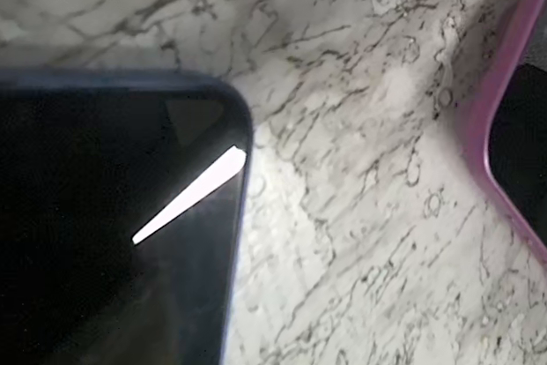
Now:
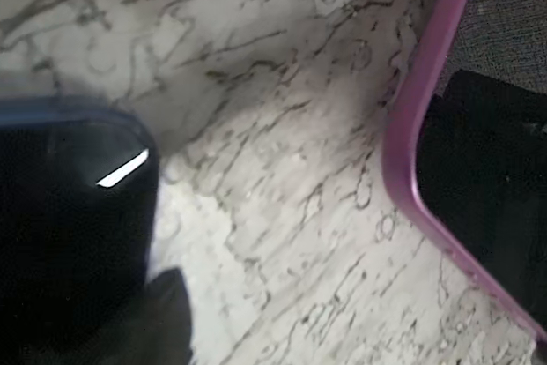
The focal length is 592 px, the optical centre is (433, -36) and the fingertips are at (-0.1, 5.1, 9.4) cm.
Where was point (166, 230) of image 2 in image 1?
[254, 188]
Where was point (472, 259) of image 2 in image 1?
[529, 228]
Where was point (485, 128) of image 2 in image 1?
[543, 120]
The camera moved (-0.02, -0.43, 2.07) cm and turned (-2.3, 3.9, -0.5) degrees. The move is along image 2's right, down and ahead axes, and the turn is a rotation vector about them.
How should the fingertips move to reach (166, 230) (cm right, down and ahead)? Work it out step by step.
In image 1: (254, 188)
Lens distortion: small
Corrected for the turn = (254, 188) rotated by (2.3, -3.9, 0.5) degrees = (210, 164)
Shift in y = 164 - 230 = -66 px
Pixels from centre = 164 - (-36) = 200 px
Depth = (focal length * move down - pixels from centre * move ahead) / shift = (592 * (-0.43) - 200 * 2.07) / (-66) = (-254.56 - 414) / (-66) = -668.56 / (-66) = 10.1 cm
Right of the camera ~ -4.6 cm
Down from the camera ~ 4.2 cm
Offset = (right, down, depth) - fingertips = (-4.6, 4.2, 10.1) - (-0.1, 5.1, 9.4) = (-4.5, -0.9, 0.7) cm
Would closing now pinch that exact spot? maybe
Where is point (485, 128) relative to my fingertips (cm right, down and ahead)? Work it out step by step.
In image 1: (543, 120)
Lens distortion: small
Corrected for the turn = (543, 120) rotated by (2.3, -3.9, 0.5) degrees = (500, 94)
Shift in y = 94 - 128 = -34 px
Pixels from centre = 94 - (-36) = 130 px
Depth = (focal length * move down - pixels from centre * move ahead) / shift = (592 * (-0.43) - 130 * 2.07) / (-34) = (-254.56 - 269.1) / (-34) = -523.66 / (-34) = 15.4 cm
Right of the camera ~ 1.4 cm
Down from the camera ~ 4.0 cm
Offset = (right, down, depth) - fingertips = (1.4, 4.0, 15.4) - (-0.1, 5.1, 9.4) = (1.5, -1.1, 6.0) cm
Would closing now pinch that exact spot? no
